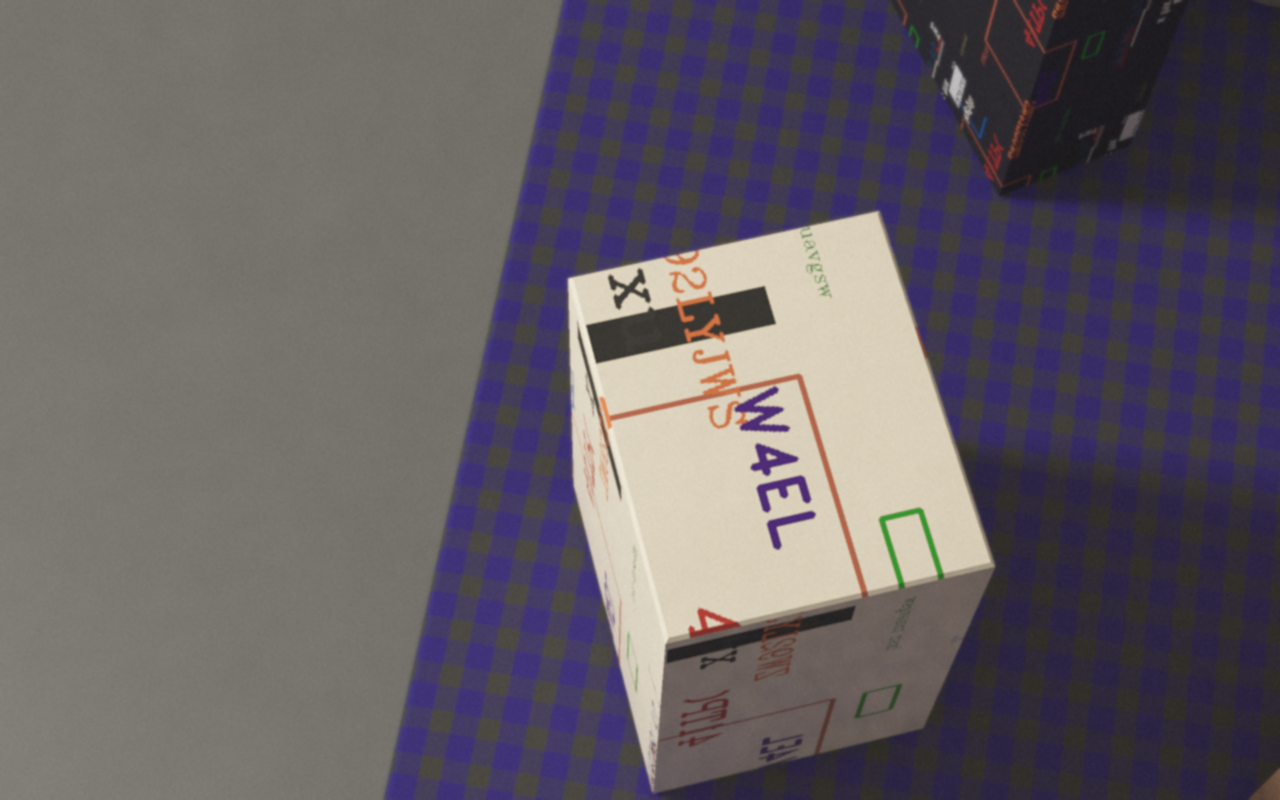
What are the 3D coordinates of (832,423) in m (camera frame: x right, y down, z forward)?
(0.038, 0.005, 0.471)

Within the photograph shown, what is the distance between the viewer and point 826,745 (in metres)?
0.556

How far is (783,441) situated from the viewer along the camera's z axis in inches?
18.49

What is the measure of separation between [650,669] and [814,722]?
0.184 feet

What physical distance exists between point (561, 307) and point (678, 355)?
0.439ft

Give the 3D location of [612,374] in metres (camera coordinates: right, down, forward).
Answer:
(-0.005, -0.005, 0.475)

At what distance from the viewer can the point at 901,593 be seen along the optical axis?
462 mm

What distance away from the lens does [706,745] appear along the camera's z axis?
1.737 ft

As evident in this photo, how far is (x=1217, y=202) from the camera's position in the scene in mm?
622

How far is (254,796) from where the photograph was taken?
140.6 centimetres

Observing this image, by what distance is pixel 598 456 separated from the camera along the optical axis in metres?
0.505

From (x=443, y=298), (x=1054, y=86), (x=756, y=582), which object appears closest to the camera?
(x=756, y=582)

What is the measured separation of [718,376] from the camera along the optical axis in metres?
0.475

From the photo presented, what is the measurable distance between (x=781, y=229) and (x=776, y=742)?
0.142 meters

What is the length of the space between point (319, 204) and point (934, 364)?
39.62 inches

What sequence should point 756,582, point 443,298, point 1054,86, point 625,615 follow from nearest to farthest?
1. point 756,582
2. point 625,615
3. point 1054,86
4. point 443,298

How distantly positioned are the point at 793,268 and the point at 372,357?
1.053 m

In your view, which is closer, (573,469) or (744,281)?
(744,281)

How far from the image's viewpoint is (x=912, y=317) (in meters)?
0.481

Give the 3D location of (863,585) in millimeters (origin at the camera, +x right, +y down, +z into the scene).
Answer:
(42, 35, 458)

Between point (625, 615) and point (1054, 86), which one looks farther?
point (1054, 86)

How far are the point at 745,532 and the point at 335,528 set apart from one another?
3.389 ft

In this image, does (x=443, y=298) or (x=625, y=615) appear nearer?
(x=625, y=615)
